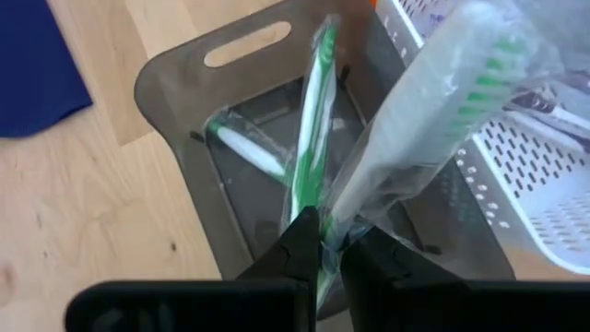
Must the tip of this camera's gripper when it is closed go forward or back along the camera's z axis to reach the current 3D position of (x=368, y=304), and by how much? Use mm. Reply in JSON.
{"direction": "back", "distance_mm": 39}

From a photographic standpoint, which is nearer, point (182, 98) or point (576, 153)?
point (182, 98)

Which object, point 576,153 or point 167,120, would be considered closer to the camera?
point 167,120

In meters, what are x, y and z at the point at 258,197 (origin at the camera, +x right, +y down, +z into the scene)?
(-0.029, 0.023, 0.228)

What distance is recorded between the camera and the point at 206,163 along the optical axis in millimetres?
235

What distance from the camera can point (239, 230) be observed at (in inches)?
8.95

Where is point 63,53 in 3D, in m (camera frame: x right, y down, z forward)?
(-0.201, -0.099, 0.254)

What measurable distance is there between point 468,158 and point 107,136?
26.0 centimetres

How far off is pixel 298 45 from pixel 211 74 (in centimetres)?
6.0

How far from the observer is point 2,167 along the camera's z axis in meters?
0.242

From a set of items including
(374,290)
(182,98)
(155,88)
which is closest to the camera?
(374,290)

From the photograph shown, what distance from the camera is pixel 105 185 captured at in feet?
0.778

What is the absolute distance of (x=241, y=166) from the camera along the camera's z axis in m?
0.233

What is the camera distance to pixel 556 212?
195mm

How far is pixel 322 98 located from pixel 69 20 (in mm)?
243

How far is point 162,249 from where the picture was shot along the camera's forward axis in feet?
0.749

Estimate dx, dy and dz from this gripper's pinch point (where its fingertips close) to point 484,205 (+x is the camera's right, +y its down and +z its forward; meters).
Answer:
(0.083, 0.000, 0.039)

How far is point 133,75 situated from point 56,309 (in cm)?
19.2

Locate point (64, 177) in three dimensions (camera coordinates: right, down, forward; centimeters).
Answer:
(-18.8, 0.8, 23.9)

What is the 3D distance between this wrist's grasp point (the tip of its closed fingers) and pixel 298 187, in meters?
0.087

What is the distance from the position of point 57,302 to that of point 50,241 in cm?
4.7

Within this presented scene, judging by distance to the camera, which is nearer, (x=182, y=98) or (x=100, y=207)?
(x=182, y=98)

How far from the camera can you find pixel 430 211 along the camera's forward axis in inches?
7.61

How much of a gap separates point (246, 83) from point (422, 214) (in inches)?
6.10

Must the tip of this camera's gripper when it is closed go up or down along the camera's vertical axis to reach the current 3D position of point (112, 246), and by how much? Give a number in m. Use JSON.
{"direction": "down", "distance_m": 0.043}

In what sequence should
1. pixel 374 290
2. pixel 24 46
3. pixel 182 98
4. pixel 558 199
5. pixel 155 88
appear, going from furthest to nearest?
pixel 24 46
pixel 558 199
pixel 182 98
pixel 155 88
pixel 374 290

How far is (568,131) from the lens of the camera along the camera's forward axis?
201 millimetres
